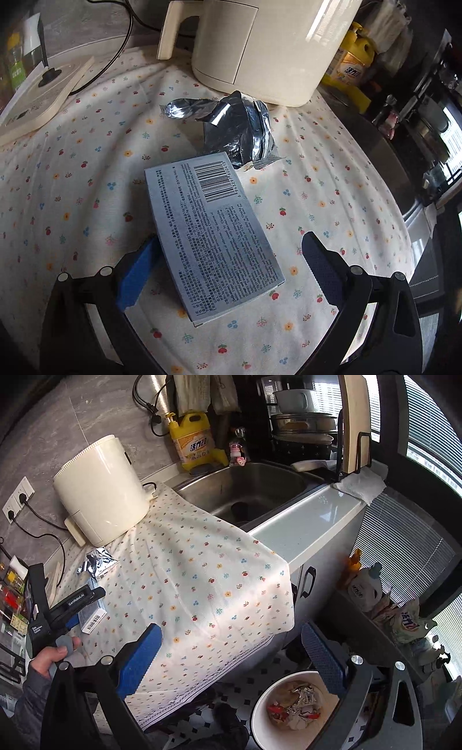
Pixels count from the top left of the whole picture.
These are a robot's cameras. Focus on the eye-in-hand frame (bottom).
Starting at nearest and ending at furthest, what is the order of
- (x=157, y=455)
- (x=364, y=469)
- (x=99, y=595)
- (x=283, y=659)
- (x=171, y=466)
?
(x=99, y=595), (x=364, y=469), (x=157, y=455), (x=171, y=466), (x=283, y=659)

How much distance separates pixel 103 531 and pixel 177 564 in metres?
0.260

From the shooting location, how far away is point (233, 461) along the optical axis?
1.372ft

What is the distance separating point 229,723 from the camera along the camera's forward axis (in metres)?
0.775

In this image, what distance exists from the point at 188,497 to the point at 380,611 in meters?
0.897

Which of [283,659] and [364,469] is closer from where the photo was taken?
[364,469]

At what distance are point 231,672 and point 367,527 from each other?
76.7cm

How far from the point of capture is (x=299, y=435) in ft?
1.162

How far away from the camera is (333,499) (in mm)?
316

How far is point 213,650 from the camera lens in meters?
0.250

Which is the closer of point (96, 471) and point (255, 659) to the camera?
point (96, 471)

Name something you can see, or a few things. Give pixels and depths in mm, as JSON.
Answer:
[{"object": "steel sink", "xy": [251, 490], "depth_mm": 569}, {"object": "dish rack", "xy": [340, 447], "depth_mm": 261}, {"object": "box", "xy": [92, 616], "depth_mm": 231}, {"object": "yellow detergent bottle", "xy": [194, 444], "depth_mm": 488}, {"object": "white bin", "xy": [260, 721], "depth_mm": 323}]

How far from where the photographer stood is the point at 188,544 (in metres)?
0.296

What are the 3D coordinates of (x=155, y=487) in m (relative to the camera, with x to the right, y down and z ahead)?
(-0.231, -0.260, 0.462)

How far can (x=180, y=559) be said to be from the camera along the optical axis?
0.934ft

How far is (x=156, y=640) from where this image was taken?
10.0 centimetres

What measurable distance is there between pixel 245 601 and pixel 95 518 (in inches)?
15.60

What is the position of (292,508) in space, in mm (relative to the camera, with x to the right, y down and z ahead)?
(120, -126, 317)
